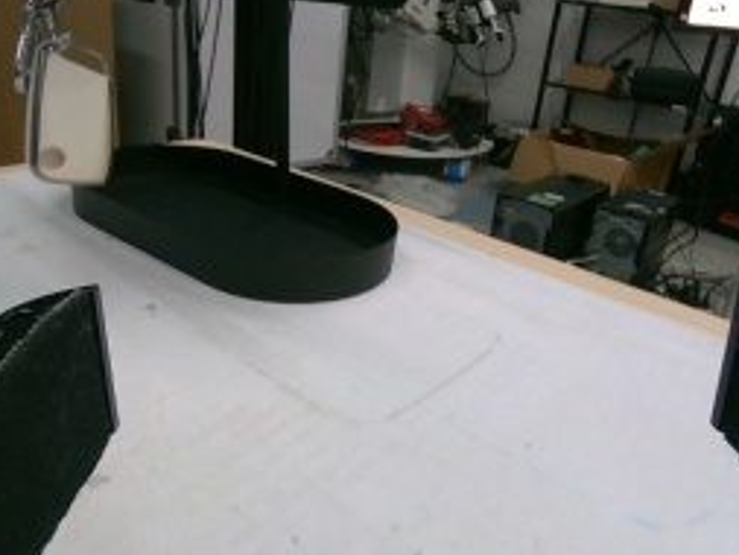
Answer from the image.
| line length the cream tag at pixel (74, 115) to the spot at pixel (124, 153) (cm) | 27.6 |
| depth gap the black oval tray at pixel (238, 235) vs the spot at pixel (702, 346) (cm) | 9.1 |
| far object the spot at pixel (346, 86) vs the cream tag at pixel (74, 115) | spot at pixel (346, 86) |
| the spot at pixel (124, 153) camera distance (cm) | 57.6 |
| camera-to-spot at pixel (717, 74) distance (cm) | 277.8 |
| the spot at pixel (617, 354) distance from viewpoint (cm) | 38.0 |
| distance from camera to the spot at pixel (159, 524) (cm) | 23.1 |
